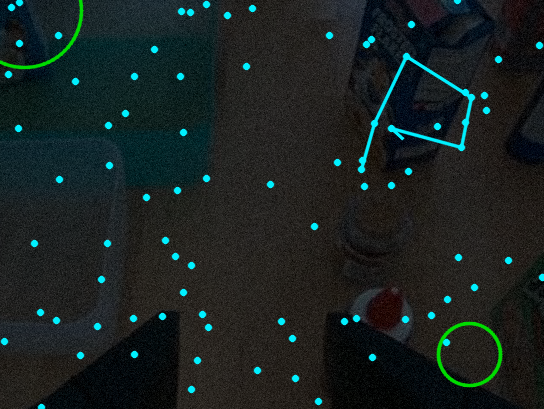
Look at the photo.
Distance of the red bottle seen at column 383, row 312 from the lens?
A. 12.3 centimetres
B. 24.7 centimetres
B.
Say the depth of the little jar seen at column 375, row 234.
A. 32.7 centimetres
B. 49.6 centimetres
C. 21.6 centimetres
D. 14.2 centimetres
A.
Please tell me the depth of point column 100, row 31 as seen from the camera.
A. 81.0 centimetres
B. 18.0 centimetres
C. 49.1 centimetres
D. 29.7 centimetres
C.
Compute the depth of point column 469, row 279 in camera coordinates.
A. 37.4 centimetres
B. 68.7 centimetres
A.
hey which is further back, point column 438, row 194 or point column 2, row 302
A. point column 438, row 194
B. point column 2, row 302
A.
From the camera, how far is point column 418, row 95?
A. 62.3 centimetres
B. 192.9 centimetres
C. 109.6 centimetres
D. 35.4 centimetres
D.
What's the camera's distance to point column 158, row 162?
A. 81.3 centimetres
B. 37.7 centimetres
B.
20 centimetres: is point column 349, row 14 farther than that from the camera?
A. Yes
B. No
A.
